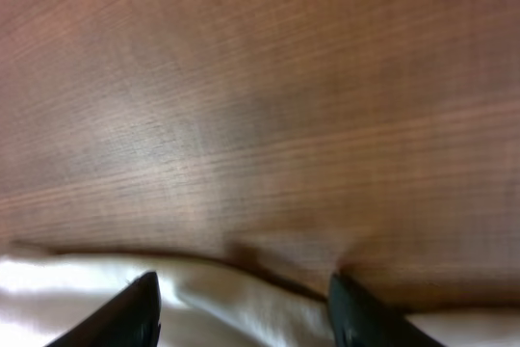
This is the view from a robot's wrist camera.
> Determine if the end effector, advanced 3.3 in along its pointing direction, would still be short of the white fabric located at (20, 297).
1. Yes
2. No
2.
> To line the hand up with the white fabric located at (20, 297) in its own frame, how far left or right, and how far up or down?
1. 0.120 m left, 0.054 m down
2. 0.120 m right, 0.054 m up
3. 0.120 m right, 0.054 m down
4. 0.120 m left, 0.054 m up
1.
